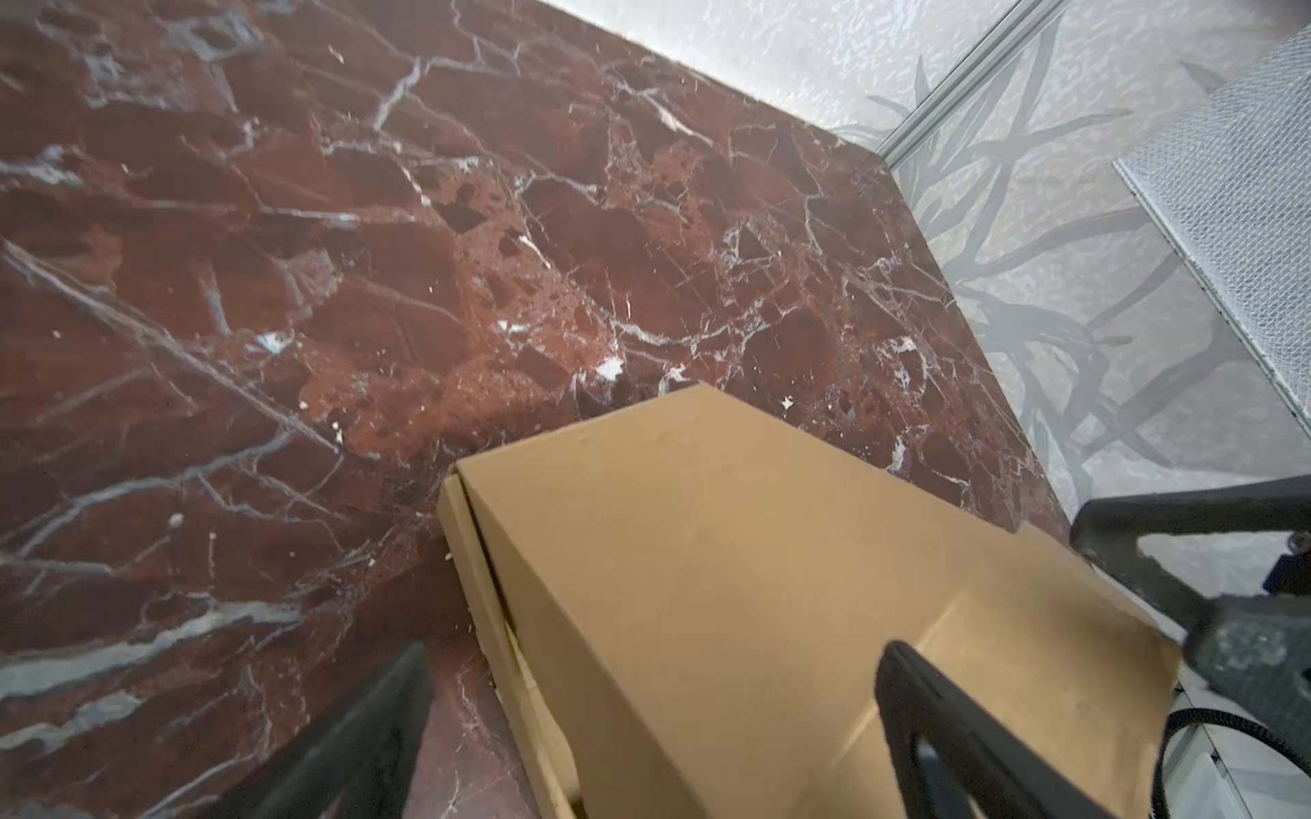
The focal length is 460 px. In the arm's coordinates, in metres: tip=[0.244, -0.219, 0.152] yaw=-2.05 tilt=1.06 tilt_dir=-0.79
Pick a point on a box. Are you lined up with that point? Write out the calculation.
Box: at (703, 567)
Going straight down, the gripper lands at: (559, 678)
Offset right in the picture ≈ 0.039 m
Offset up in the picture ≈ 0.029 m
Picture right, in the arm's axes = (cos(yaw), sin(yaw)) = (cos(-2.05), sin(-2.05)) = (-0.461, -0.887)
Picture up, in the arm's axes = (-sin(yaw), cos(yaw)) = (0.887, -0.461)
Move = offset right * picture right + offset up * picture up = 0.039 * (-0.461, -0.887) + 0.029 * (0.887, -0.461) = (0.008, -0.048) m
New position = tip + move = (0.244, -0.219) + (0.008, -0.048) = (0.252, -0.267) m
Length of the move = sqrt(0.008^2 + (-0.048)^2) = 0.049 m
Lined up (within 0.02 m)? 0.049 >= 0.02, so no
